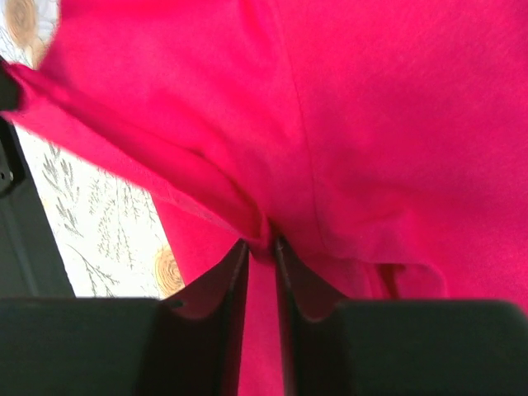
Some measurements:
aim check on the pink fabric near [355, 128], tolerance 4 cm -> Nope
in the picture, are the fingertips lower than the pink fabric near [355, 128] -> Yep
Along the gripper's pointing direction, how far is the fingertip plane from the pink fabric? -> Roughly 1.3 cm
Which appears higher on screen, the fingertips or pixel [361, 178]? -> Pixel [361, 178]
